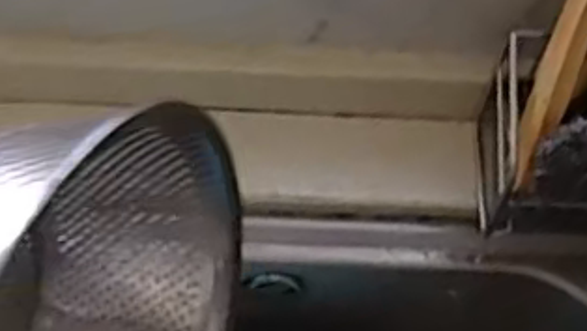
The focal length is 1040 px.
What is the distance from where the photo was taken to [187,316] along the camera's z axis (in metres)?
0.525

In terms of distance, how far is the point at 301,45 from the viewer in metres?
0.573

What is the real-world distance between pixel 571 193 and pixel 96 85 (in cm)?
27.1

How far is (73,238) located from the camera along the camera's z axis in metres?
0.509

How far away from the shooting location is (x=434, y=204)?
1.940 ft

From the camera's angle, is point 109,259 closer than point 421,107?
Yes

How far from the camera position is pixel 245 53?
1.908 ft

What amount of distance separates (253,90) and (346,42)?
0.063 metres

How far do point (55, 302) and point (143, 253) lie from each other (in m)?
0.049

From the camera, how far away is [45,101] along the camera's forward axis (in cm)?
60.3

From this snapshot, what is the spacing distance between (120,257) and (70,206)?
3.7cm

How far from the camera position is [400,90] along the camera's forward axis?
0.597 m

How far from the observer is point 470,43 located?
590 mm

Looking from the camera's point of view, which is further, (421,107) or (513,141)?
(421,107)

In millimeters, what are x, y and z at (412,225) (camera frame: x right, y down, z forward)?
(69, 34, 602)

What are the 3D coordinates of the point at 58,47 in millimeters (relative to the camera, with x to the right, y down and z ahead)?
(-133, -67, 586)

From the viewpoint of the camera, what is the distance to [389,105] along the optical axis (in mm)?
604

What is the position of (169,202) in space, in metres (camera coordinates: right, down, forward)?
(-0.060, 0.018, 0.503)

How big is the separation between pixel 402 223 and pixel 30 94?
228 mm

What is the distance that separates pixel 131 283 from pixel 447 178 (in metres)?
0.193
